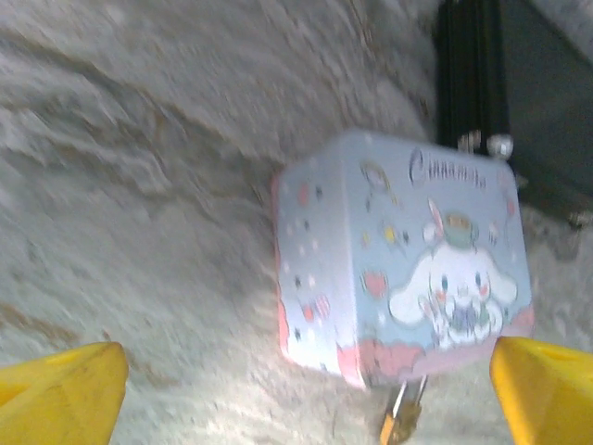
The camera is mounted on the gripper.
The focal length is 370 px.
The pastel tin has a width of 0.128 m.
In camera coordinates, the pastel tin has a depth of 0.193 m.
